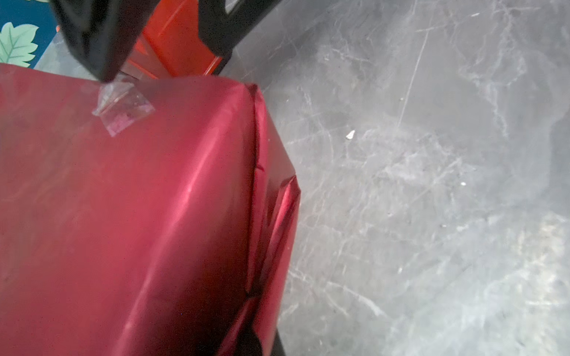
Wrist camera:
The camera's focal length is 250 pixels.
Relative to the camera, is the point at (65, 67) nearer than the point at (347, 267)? no
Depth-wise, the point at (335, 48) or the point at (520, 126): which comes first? the point at (520, 126)
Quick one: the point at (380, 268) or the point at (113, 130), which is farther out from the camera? the point at (380, 268)
